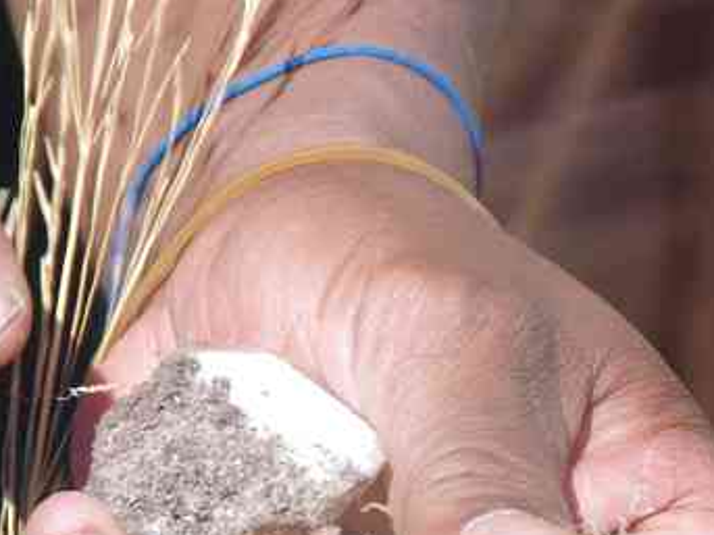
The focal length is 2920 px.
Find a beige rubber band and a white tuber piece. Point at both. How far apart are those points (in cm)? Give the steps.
Beige rubber band: pixel (246, 188), depth ~ 44.1 cm
White tuber piece: pixel (232, 459), depth ~ 40.4 cm
Difference in the image plane ~ 4.1 cm
Depth difference = 44.1 - 40.4 = 3.7 cm
Total distance = sqrt(difference in the image plane**2 + depth difference**2) = sqrt(4.1**2 + 3.7**2) = 5.5 cm
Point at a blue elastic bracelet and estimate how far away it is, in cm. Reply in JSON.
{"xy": [269, 78], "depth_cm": 45.5}
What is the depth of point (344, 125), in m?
0.448
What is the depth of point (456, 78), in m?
0.470
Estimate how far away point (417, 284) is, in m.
0.403
